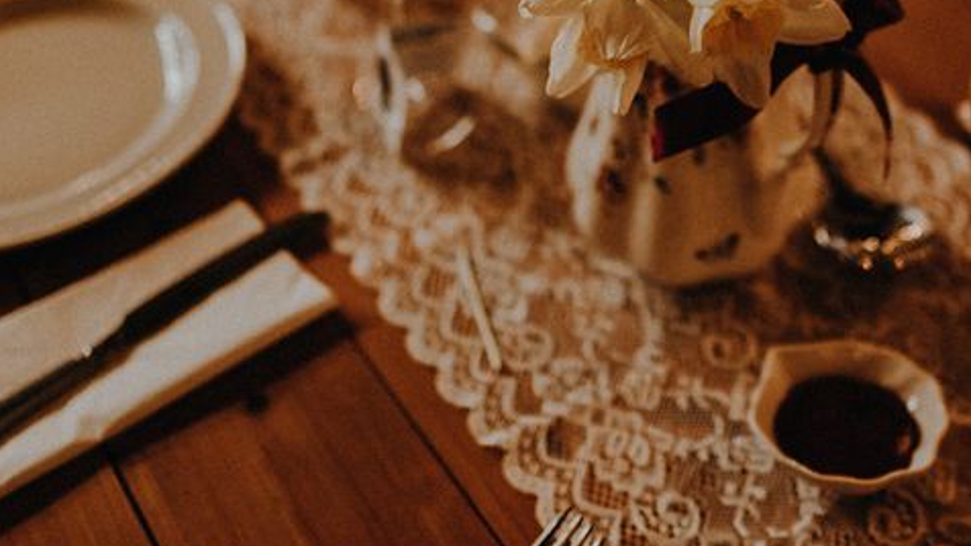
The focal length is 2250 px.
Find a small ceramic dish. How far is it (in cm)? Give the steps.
Location: (851, 369)
Edges: (757, 381), (947, 426)
Apparent size = √((947 - 757)² + (426 - 381)²) = 195 px
Actual size ≈ 8.3 cm
Distance = focal length · actual size / apparent size = 2250 · 8.3 / 195 = 95.8 cm
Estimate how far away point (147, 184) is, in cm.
105.1
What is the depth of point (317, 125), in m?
1.12
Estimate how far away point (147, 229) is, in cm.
105.1
